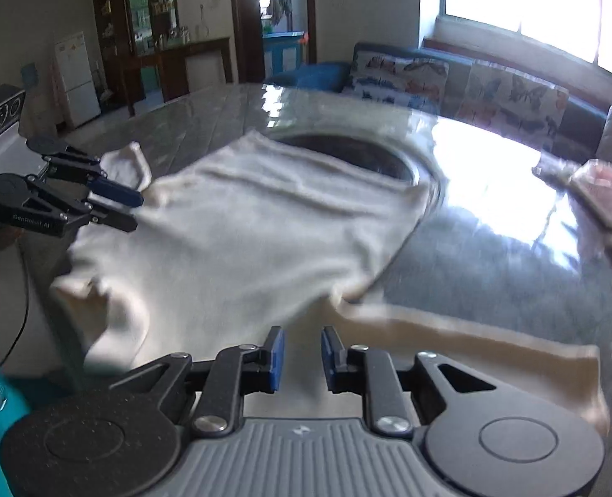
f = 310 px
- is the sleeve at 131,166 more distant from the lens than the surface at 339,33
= No.
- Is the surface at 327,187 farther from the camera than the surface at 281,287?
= Yes.
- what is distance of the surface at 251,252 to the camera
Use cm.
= 26.0
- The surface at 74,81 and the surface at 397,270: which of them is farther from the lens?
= surface at 74,81
